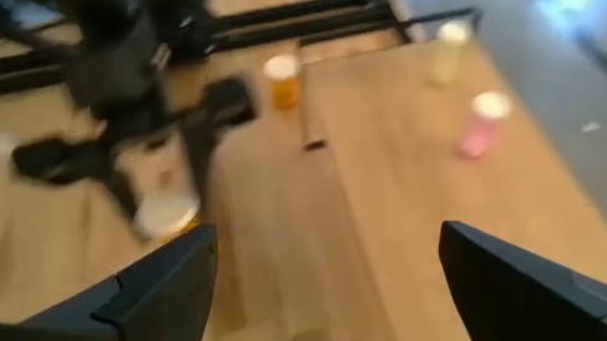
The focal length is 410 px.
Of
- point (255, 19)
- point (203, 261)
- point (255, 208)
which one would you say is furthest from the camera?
point (255, 19)

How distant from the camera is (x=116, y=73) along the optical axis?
26.3 centimetres

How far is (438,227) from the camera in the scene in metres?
0.336

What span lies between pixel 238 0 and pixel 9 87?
41.7 centimetres

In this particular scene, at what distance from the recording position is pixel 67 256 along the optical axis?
489 mm

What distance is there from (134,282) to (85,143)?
10.74 inches

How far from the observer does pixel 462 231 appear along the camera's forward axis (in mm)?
99

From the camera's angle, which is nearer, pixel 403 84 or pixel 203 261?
pixel 203 261

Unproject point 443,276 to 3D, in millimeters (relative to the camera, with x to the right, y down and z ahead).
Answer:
(107, 81, 313)

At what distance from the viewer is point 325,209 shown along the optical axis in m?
0.513

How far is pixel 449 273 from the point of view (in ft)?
0.336

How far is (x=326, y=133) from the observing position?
395mm

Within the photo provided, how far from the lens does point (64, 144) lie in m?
0.305

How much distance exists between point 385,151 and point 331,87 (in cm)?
9.6

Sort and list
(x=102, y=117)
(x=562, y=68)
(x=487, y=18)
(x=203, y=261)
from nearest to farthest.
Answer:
(x=203, y=261), (x=102, y=117), (x=562, y=68), (x=487, y=18)

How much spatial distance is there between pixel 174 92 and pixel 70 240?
0.870ft

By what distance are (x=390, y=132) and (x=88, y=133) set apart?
45.1 cm

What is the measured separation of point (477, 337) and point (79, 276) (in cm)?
49.6

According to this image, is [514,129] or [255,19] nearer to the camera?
[514,129]

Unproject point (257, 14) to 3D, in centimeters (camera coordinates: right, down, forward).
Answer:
(-8.0, -27.3, 71.1)

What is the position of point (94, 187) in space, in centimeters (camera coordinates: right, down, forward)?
(-28.1, 2.3, 54.4)

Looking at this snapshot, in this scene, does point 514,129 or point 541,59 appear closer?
point 514,129

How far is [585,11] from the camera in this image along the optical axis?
2.022m
